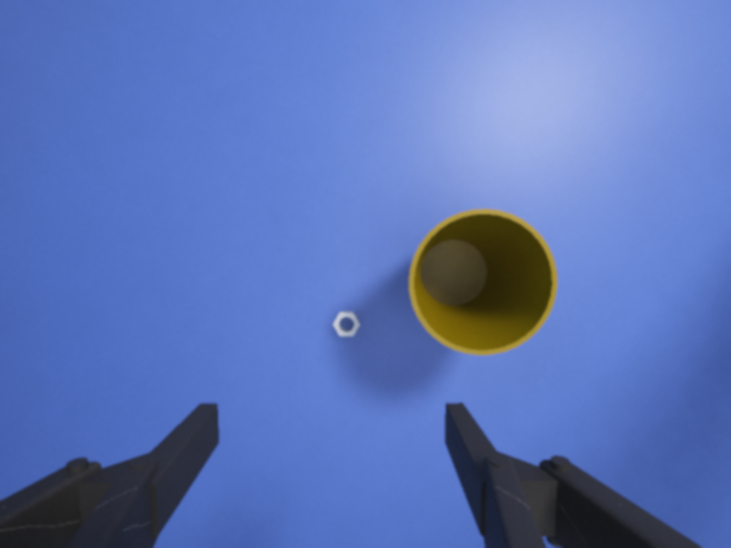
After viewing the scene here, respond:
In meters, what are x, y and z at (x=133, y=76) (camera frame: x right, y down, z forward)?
(-0.193, -0.164, 0.362)

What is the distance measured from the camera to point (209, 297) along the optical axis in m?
0.37

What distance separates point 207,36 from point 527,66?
26.1 centimetres

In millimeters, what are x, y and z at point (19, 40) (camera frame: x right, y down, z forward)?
(-290, -195, 364)

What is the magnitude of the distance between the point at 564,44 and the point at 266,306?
12.65 inches

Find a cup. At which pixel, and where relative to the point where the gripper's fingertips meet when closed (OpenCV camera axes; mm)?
(483,281), offset (108, -45, 207)

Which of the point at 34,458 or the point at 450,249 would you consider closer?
the point at 450,249

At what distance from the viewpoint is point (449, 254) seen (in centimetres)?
35.6

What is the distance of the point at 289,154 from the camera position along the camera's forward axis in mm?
361

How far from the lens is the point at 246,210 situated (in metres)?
0.36

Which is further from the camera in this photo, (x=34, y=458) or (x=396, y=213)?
(x=34, y=458)

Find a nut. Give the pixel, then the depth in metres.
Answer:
(346,331), 0.359 metres

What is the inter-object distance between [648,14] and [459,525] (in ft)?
1.46

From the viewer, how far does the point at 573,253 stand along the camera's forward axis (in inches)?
14.02

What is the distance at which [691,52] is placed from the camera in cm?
34.3

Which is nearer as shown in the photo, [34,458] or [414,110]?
[414,110]

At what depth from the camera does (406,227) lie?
36.0cm

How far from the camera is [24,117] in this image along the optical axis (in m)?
0.37

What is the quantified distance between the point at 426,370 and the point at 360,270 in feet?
0.33
